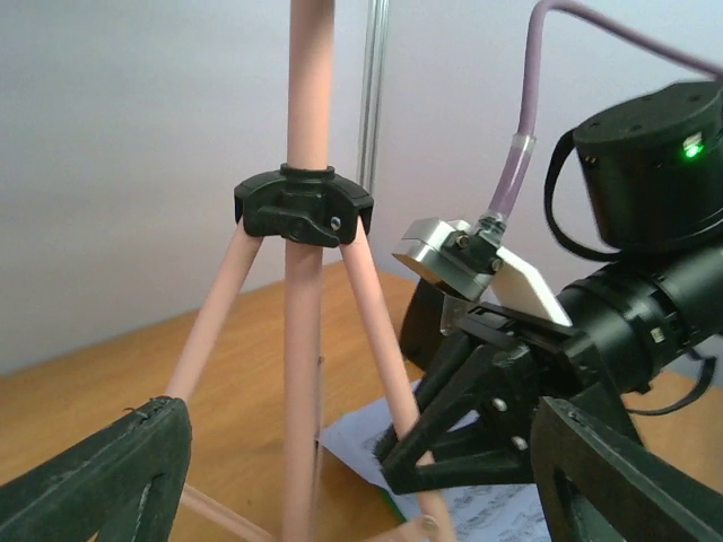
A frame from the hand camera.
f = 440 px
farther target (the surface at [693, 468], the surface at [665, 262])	surface at [693, 468]
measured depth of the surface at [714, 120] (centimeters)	17.2
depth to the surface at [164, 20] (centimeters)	56.4
